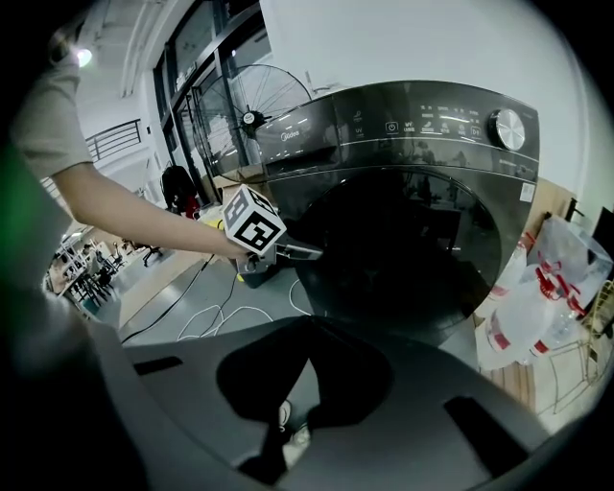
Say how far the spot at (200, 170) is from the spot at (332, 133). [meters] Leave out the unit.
3.060

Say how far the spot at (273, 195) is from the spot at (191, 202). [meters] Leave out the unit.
2.968

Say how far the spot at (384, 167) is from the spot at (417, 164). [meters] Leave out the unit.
0.054

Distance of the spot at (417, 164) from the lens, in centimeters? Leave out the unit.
17.8

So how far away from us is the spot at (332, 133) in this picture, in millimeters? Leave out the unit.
215

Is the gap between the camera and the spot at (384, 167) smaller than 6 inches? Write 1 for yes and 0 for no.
0

